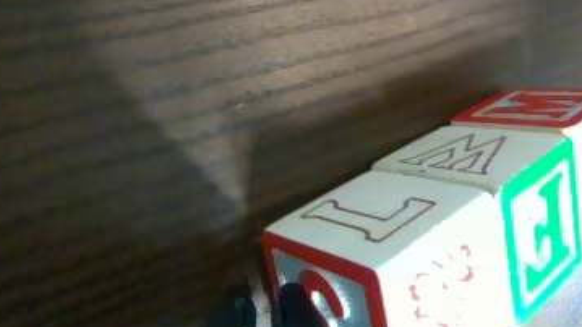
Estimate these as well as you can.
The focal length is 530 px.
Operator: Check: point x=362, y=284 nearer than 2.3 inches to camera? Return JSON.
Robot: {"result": false}
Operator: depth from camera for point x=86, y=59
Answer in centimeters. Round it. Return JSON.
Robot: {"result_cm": 8}
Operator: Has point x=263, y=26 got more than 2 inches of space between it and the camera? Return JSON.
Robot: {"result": true}
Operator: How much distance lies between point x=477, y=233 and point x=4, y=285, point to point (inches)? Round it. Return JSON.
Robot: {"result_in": 3}
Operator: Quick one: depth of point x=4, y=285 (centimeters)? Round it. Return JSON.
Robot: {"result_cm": 8}
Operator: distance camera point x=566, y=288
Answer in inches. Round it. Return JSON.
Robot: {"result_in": 7}
